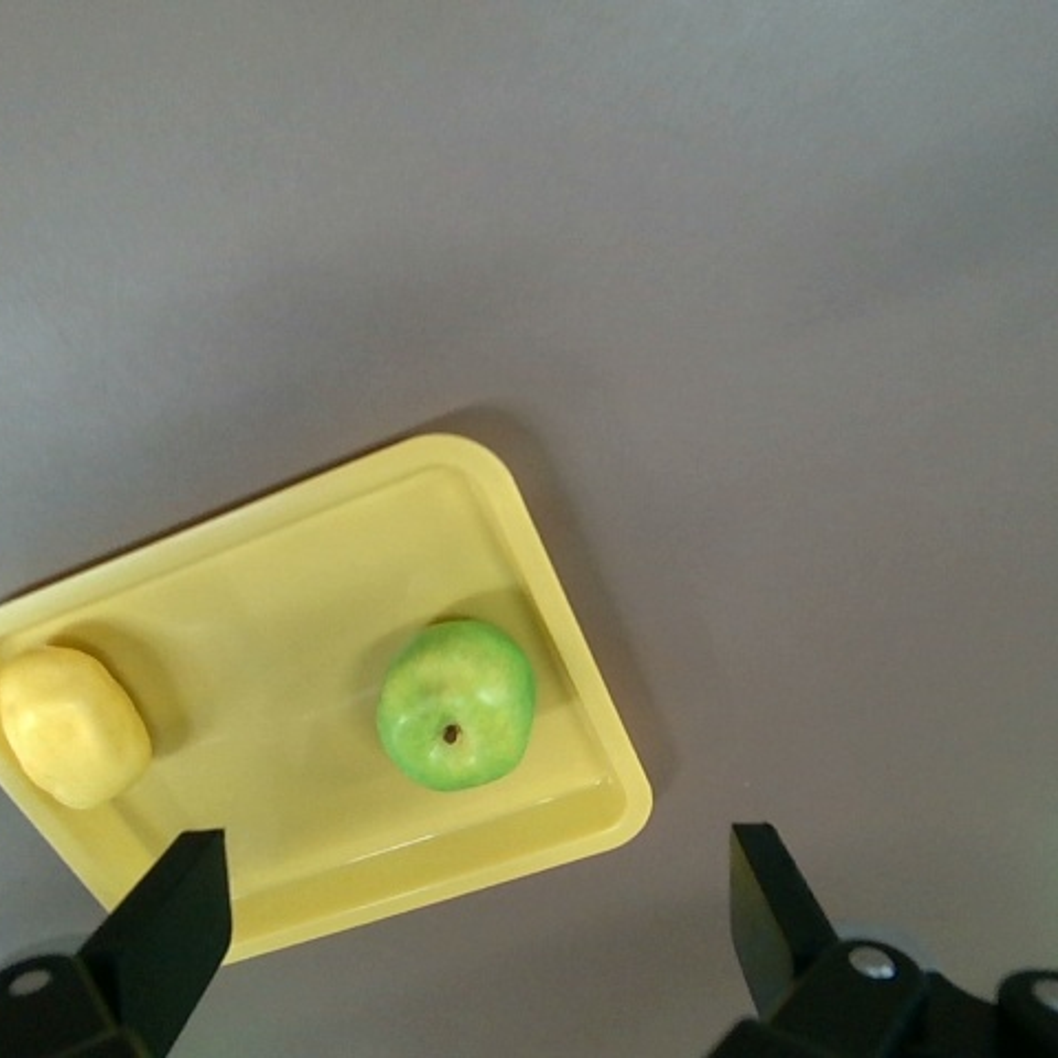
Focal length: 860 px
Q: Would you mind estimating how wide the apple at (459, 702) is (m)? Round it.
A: It's about 0.08 m across.
